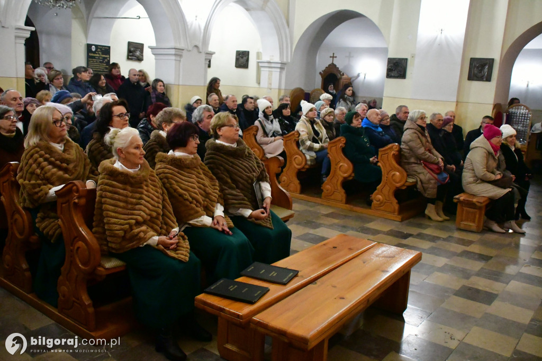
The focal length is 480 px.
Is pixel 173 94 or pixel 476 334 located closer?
pixel 476 334

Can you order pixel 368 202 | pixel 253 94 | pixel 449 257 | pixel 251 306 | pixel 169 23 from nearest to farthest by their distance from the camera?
pixel 251 306, pixel 449 257, pixel 368 202, pixel 169 23, pixel 253 94

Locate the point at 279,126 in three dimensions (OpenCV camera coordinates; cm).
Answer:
(13, -84, 743)

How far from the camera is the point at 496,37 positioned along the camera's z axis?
9297 mm

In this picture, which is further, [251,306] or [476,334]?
[476,334]

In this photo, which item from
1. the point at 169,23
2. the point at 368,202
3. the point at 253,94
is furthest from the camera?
the point at 253,94

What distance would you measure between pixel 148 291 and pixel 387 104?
8752mm

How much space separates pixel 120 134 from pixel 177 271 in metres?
0.87

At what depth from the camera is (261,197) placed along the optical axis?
12.4 ft

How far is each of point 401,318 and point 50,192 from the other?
252 cm

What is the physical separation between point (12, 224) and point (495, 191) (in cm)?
502

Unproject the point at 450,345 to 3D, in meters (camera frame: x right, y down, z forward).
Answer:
(1.15, 1.06, 3.09)

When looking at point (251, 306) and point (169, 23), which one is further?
point (169, 23)

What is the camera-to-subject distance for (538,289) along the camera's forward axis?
13.6ft

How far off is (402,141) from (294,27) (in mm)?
6651

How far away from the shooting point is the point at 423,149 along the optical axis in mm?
5988

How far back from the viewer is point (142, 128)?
464 centimetres

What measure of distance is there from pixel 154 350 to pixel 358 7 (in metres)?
9.83

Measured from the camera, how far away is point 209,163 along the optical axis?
3.62m

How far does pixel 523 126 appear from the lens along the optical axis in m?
10.0

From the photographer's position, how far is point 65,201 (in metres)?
2.83

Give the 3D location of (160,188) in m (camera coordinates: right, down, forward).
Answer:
(-0.70, 0.05, 3.06)

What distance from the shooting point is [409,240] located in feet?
17.5
